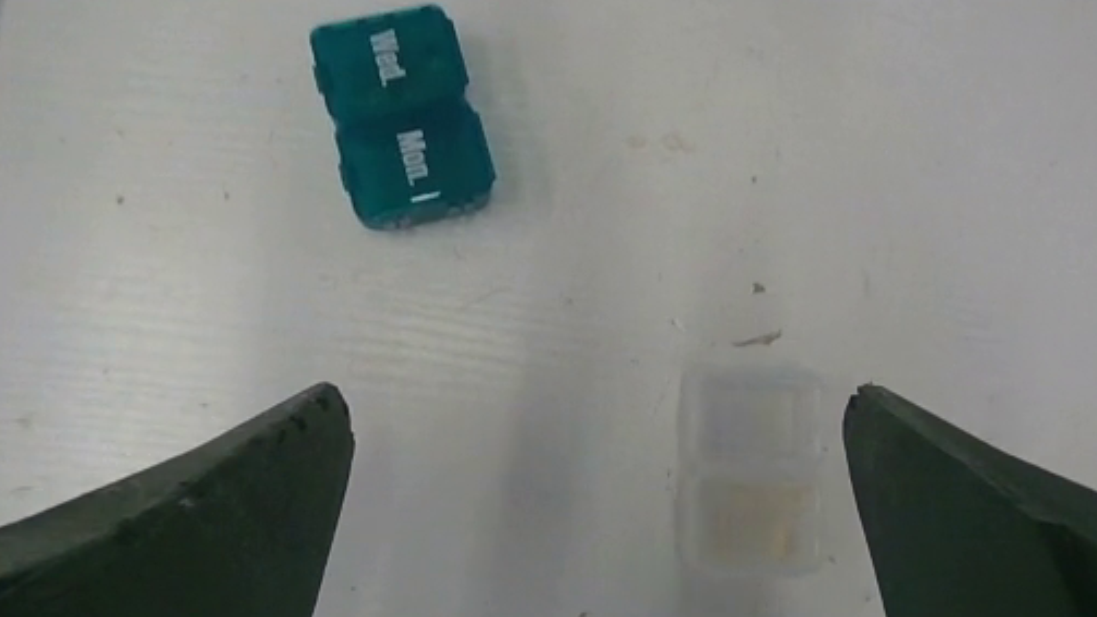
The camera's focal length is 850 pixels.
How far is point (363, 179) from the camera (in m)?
0.230
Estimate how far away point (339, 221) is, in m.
0.251
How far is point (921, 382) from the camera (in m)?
0.273
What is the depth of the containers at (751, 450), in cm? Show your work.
Real span ≈ 6.3 cm
Edges: (748, 577), (754, 368)
Apparent span = √((754 − 748)² + (577 − 368)²) = 209 px
Depth = focal length × real span ÷ apparent span = 850 × 6.3 ÷ 209 = 25.6 cm
